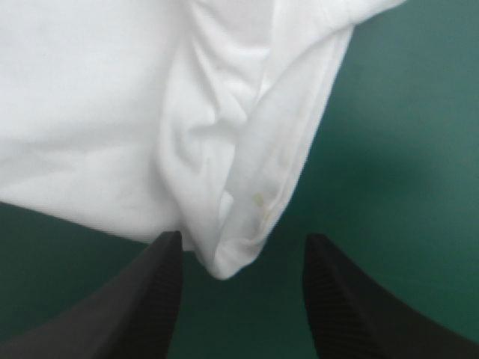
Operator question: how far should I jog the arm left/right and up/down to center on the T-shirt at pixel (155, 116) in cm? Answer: Correction is 3 centimetres left and 4 centimetres up.
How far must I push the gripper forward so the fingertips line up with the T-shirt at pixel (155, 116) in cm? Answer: Roughly 2 centimetres.
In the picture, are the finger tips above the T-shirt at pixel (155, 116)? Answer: No.
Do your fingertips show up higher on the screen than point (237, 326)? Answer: Yes.
